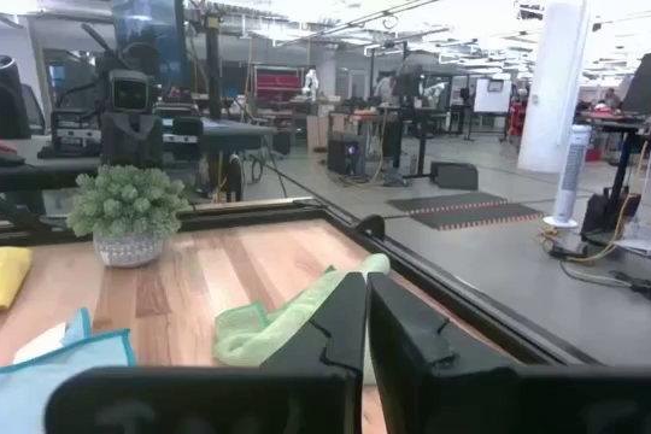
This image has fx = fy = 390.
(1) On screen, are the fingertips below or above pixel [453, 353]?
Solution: above
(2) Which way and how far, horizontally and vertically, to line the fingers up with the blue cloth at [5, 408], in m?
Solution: 0.267 m left / 0.194 m down
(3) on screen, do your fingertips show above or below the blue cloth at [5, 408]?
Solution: above
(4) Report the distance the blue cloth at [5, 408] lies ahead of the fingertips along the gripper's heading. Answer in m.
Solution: 0.140 m
